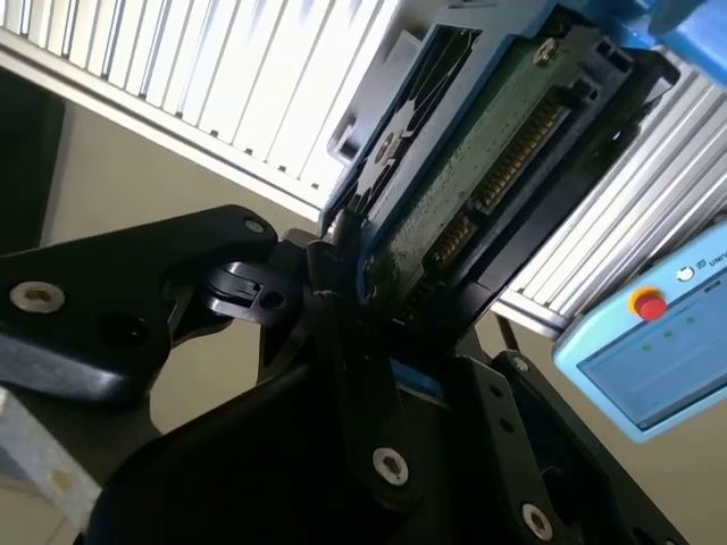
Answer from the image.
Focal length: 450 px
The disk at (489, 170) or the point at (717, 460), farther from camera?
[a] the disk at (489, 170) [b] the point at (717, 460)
[b] the point at (717, 460)

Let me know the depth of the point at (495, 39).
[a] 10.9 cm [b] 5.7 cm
[a] 10.9 cm

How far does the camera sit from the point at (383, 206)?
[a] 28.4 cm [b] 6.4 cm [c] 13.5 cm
[c] 13.5 cm

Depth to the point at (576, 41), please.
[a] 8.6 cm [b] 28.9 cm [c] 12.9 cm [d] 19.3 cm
[a] 8.6 cm

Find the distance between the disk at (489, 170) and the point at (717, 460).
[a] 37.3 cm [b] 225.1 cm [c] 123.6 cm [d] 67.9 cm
[b] 225.1 cm

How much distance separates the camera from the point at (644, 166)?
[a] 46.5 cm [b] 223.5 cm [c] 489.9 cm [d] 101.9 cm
[a] 46.5 cm

